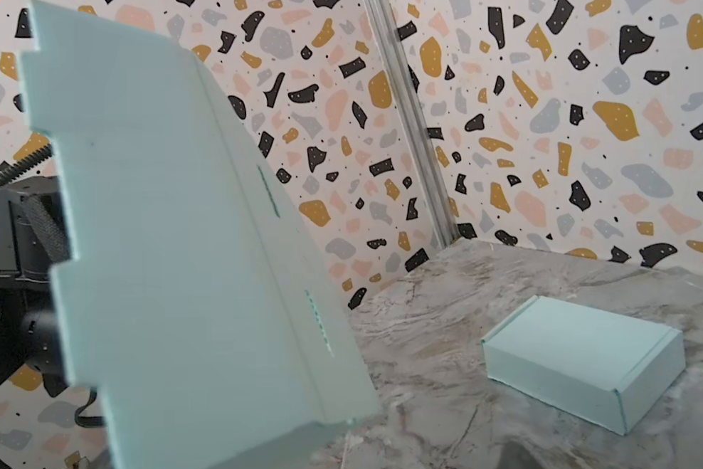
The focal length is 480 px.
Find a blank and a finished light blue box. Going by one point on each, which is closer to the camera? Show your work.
Blank: at (187, 275), depth ≈ 9.1 cm
Finished light blue box: at (585, 361), depth ≈ 45.1 cm
Comparison: 9.1 < 45.1
Closer to the camera: blank
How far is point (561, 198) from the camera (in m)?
0.733
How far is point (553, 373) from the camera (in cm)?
45.8
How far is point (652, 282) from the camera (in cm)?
58.9
